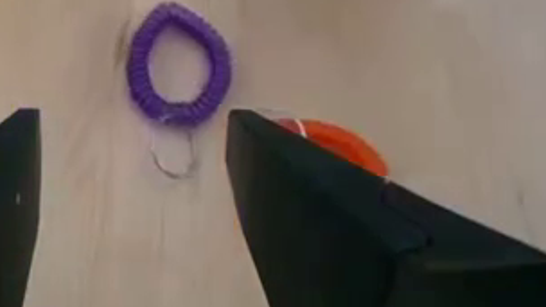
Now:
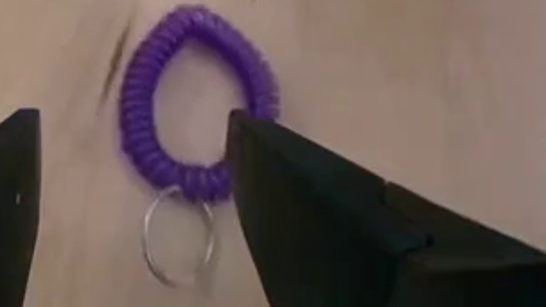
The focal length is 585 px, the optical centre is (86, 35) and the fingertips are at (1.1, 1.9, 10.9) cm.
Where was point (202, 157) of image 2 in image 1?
[184, 97]
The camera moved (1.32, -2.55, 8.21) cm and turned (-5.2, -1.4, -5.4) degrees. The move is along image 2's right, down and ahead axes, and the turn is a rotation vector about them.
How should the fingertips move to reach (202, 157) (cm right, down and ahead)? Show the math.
Match in image 1: (184, 97)
Lens distortion: small
Without the rotation = (184, 97) rotated by (5.2, 1.4, 5.4) degrees = (194, 53)
Disparity in y = 53 - 157 = -104 px
Pixels from centre = 53 - 35 = 18 px
Depth = (focal length · move down - pixels from centre · move ahead) / disparity = (585 · (-2.55) - 18 · 8.21) / (-104) = (-1491.75 - 147.78) / (-104) = -1639.53 / (-104) = 15.8 cm
Right of the camera = (x - centre x) · depth / focal length = (202 - 86) · 15.8 / 585 = 3.1 cm
Down from the camera = (y - centre y) · depth / focal length = (157 - 35) · 15.8 / 585 = 3.3 cm
Offset = (right, down, depth) - fingertips = (3.1, 3.3, 15.8) - (1.1, 1.9, 10.9) = (2.0, 1.4, 4.9) cm
Would the fingertips close on that exact spot? no
